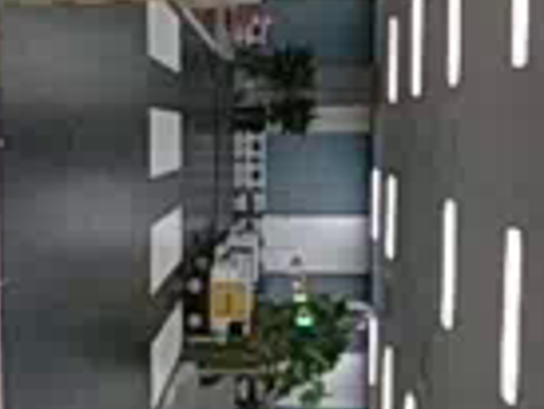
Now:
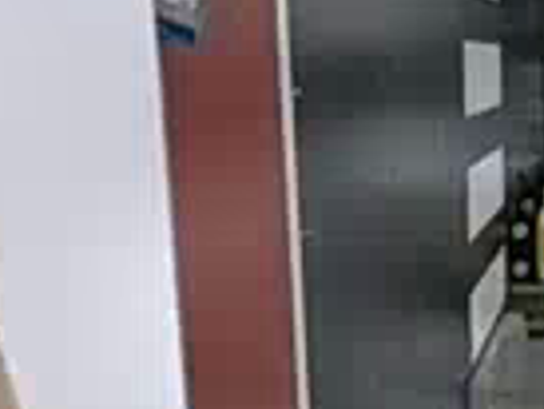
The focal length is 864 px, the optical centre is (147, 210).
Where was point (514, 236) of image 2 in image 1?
[189, 290]
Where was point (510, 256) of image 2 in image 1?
[185, 308]
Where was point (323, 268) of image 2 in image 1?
[20, 316]
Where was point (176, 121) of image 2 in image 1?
out of view
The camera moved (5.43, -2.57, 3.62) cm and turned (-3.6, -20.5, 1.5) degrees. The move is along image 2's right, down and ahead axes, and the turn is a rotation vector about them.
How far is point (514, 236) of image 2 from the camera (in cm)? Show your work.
In image 1: (189, 290)
Lens distortion: small
Without the rotation = (189, 290) rotated by (3.6, 20.5, -1.5) degrees = (520, 234)
Disparity in x = 520 - 514 = 6 px, too small to triangulate
Depth ≈ 839.5 cm
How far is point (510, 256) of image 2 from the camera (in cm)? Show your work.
In image 1: (185, 308)
Lens distortion: small
Without the rotation = (185, 308) rotated by (3.6, 20.5, -1.5) degrees = (515, 253)
Disparity in x = 515 - 510 = 5 px, too small to triangulate
Depth ≈ 842.1 cm
